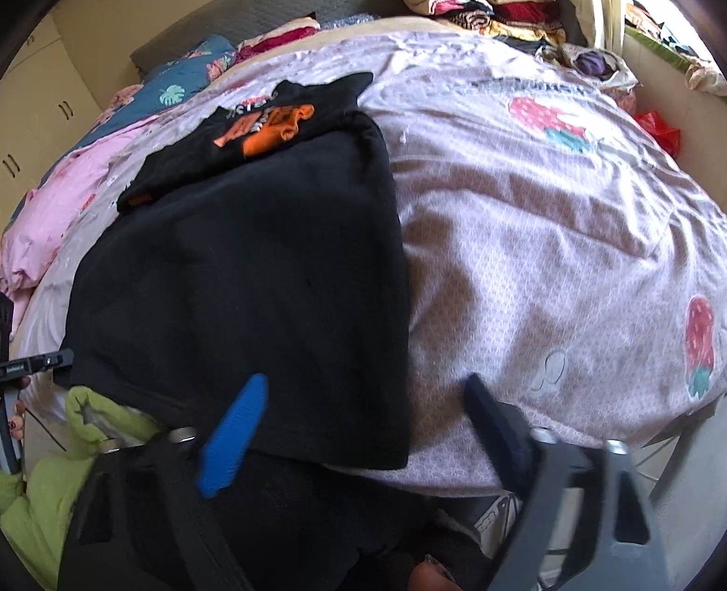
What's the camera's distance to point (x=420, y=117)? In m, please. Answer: approx. 0.220 meters
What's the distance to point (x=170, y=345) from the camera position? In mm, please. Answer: approx. 164 millimeters
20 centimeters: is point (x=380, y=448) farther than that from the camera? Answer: no
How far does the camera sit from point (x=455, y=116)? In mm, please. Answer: approx. 215 millimeters
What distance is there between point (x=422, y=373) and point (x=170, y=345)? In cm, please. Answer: approx. 16.6 centimeters
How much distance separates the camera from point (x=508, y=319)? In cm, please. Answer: approx. 12.3 centimeters
